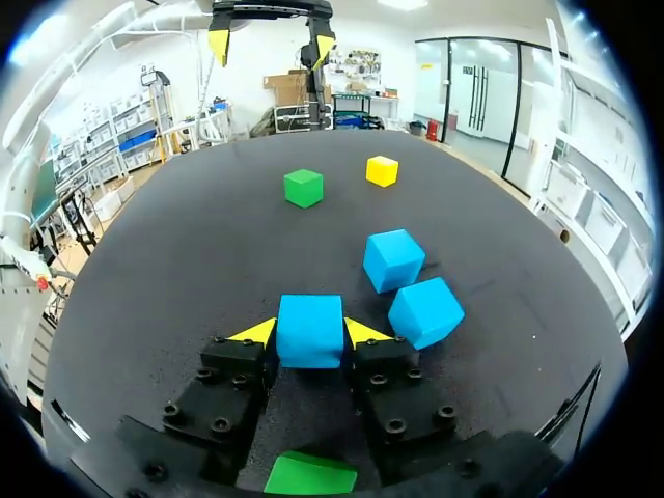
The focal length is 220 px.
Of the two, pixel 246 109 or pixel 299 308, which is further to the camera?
pixel 246 109

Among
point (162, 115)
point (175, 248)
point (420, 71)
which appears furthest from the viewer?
point (420, 71)

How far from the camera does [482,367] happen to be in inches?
3.57

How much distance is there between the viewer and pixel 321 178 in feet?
0.749

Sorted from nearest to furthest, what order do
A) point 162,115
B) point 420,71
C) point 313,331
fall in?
1. point 313,331
2. point 162,115
3. point 420,71

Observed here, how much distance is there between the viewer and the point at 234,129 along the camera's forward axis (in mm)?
3556

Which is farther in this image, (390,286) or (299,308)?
(390,286)

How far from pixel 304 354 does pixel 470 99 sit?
4630 mm

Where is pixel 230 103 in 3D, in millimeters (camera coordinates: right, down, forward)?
(-1594, -2550, 3236)

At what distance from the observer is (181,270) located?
0.162m

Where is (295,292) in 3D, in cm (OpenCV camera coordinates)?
(-1.5, 3.5, 14.8)

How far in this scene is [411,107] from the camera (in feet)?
13.287

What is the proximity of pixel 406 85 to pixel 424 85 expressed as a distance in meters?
0.440

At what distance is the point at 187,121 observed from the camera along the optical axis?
67.74 inches

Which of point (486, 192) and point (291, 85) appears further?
point (291, 85)

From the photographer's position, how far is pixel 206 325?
4.91 inches

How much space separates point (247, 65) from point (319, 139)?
13.211ft

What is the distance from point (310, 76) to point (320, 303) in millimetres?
2565

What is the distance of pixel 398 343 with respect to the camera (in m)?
0.072

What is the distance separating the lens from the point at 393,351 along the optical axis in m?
0.067

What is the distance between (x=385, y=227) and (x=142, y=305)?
228 mm

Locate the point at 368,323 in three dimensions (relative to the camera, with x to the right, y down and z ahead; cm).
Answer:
(3.2, 5.1, 12.7)
